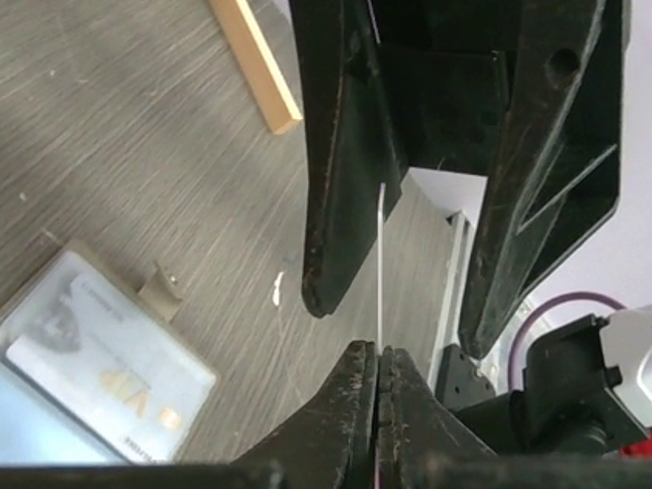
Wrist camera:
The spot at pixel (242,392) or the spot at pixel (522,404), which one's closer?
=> spot at pixel (242,392)
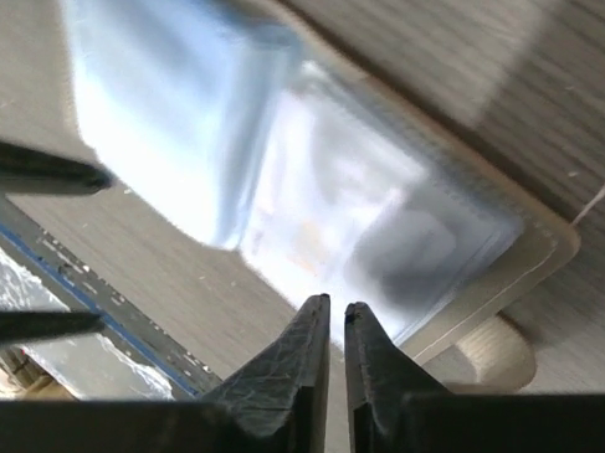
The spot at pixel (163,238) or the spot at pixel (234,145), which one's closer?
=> spot at pixel (234,145)
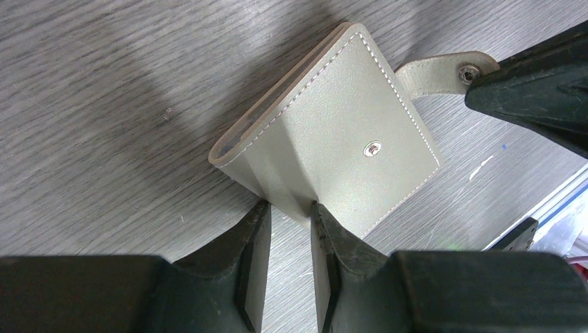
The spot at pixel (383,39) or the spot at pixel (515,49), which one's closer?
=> spot at pixel (383,39)
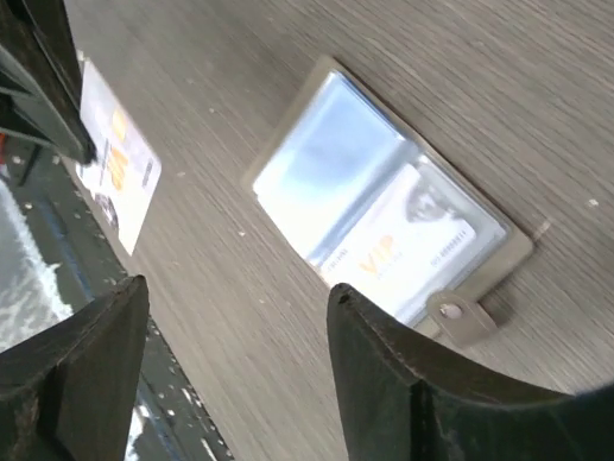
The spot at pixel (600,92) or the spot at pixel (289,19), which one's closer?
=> spot at pixel (600,92)
